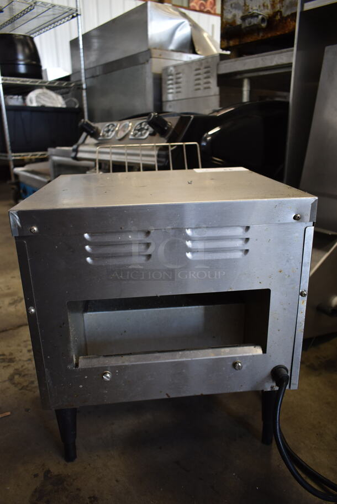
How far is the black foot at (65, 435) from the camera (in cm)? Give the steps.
Endpoints: (66, 408), (66, 461)
Real size ≈ 8.0 cm
Size in pixels = 461 - 408 = 53 px
Focal length ≈ 380 px
Distance from the camera = focal length × real size / size in pixels = 380 × 8.0 / 53 = 57.4 cm
